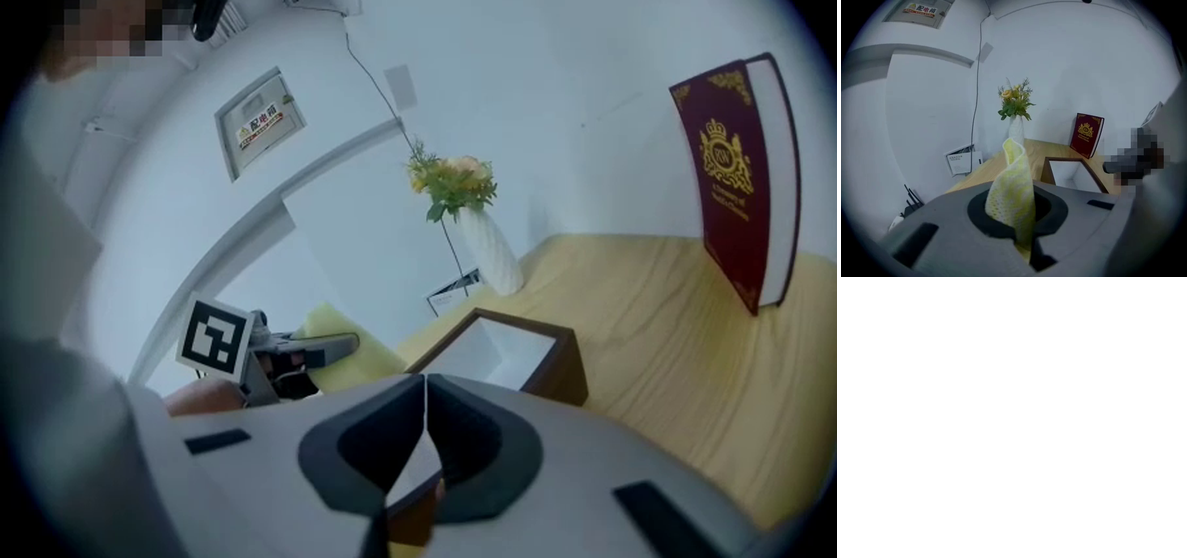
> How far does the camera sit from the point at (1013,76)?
Approximately 54.6 centimetres
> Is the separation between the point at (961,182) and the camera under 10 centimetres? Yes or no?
No
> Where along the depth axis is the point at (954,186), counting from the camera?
Approximately 22.1 centimetres
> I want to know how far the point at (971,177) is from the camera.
Approximately 26.9 centimetres
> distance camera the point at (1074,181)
Approximately 21.7 centimetres
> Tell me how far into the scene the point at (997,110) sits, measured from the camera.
Approximately 67.6 centimetres
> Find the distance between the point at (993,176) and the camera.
Approximately 27.8 centimetres
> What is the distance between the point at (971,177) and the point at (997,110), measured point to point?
Approximately 56.1 centimetres
